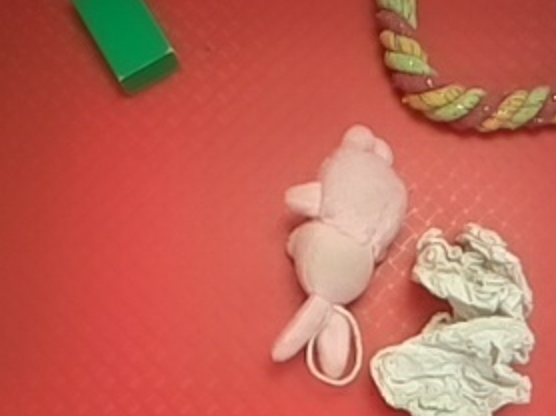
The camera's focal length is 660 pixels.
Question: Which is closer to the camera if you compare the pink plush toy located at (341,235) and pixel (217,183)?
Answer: the pink plush toy located at (341,235)

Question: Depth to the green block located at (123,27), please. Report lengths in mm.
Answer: 326 mm

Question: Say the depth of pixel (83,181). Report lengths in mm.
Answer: 317 mm

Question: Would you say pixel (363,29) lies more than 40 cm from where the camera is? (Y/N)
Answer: N

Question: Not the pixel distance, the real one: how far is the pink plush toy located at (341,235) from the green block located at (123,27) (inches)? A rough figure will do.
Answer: 6 in

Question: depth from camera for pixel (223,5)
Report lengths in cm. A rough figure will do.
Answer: 34 cm

